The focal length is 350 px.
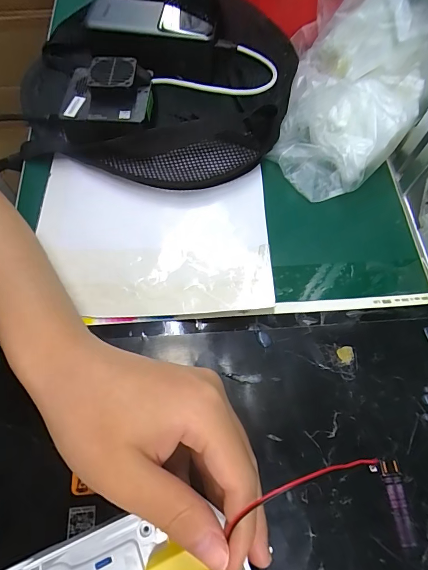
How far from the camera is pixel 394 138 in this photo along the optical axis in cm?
30.0

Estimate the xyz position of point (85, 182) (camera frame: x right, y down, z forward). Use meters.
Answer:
(-0.119, -0.095, 0.324)

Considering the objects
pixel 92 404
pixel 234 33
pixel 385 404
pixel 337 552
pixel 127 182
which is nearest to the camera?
pixel 92 404

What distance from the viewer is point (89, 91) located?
0.317 m

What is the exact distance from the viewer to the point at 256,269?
0.278m

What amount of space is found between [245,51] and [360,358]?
1.011ft

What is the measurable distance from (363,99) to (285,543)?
13.07 inches

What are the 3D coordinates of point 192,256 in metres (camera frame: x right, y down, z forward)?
(-0.018, -0.023, 0.289)

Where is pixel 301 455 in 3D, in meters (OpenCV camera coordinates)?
(0.059, 0.116, 0.237)

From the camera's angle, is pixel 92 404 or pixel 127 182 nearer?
pixel 92 404

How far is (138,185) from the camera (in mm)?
319

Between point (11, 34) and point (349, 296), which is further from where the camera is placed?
point (11, 34)

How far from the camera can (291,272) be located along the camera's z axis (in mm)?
291

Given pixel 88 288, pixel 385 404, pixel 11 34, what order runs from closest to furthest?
1. pixel 385 404
2. pixel 88 288
3. pixel 11 34

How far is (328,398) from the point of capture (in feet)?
0.817

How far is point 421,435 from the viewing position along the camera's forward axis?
241mm

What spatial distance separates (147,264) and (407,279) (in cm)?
21.5

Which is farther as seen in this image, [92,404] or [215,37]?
[215,37]

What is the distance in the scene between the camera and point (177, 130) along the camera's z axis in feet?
1.071

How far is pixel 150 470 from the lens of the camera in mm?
154

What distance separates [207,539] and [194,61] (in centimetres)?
39.3

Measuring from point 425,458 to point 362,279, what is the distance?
0.442 feet

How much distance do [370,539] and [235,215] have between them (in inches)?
9.75
